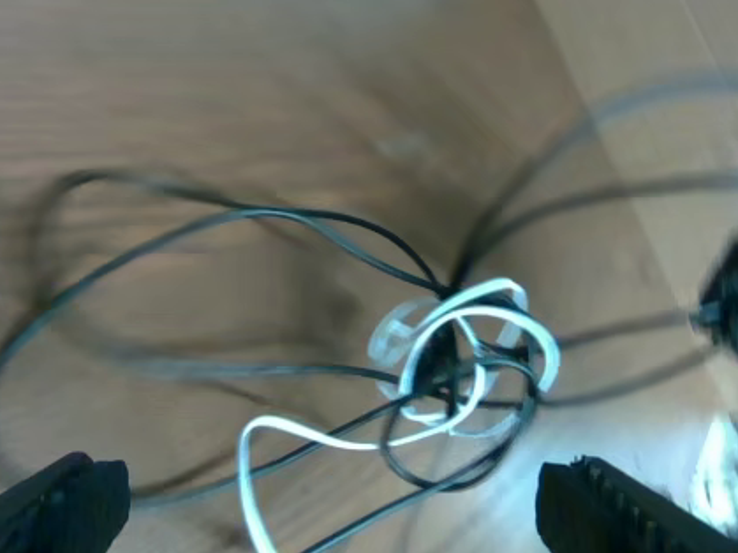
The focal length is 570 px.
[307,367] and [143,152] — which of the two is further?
[307,367]

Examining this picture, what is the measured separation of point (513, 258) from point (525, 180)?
130mm

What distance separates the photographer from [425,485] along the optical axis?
15.43 inches

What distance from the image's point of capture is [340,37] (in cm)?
50.5

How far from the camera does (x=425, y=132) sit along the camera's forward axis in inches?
21.60

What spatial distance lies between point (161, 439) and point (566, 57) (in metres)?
0.853

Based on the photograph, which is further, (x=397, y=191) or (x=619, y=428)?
(x=619, y=428)

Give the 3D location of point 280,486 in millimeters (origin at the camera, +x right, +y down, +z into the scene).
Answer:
(-50, 118, 314)

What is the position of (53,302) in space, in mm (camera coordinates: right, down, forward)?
(-150, 12, 262)

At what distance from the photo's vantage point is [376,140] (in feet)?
1.605

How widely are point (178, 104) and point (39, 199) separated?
0.114 m

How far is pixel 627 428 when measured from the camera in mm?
636

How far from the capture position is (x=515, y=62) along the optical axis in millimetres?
771

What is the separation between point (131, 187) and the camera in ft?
1.021

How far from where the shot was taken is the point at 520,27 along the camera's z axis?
828mm

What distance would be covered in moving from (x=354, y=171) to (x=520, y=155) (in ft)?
0.984

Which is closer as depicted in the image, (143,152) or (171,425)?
(171,425)

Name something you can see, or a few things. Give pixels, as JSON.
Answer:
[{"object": "knot", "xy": [464, 353]}]
